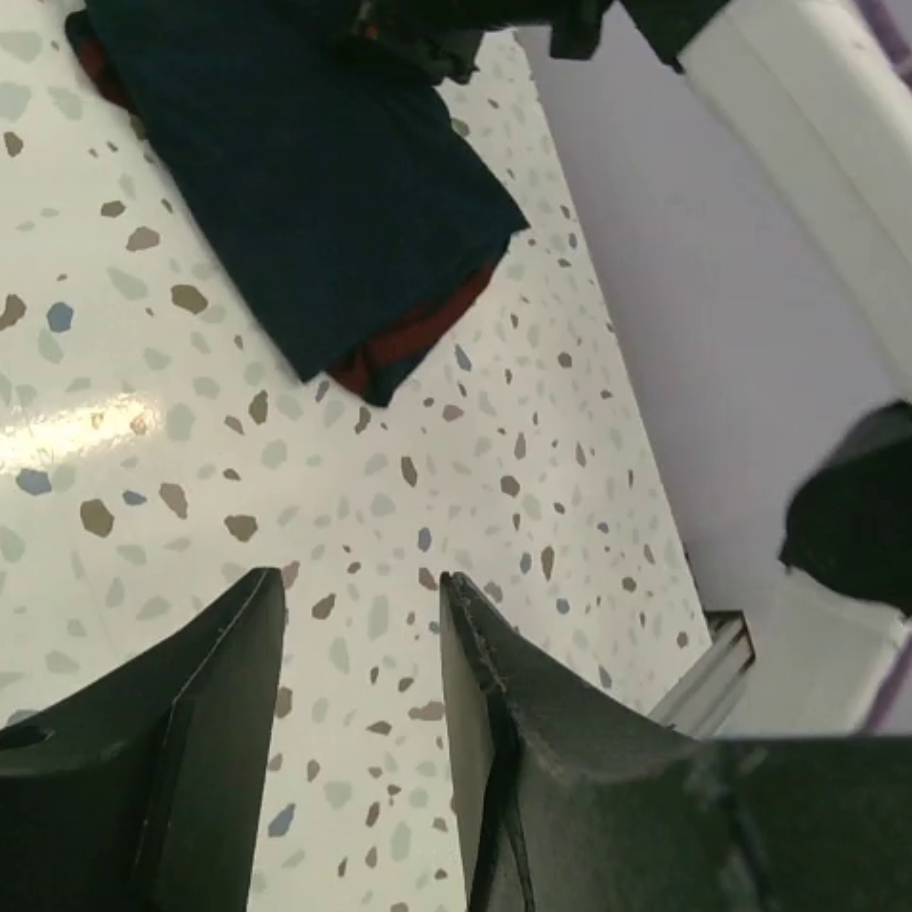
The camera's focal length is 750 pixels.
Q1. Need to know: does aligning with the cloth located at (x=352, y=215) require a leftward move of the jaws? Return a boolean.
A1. true

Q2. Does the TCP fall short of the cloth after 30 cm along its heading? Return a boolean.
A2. true

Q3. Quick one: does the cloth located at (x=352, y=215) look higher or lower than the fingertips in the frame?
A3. higher

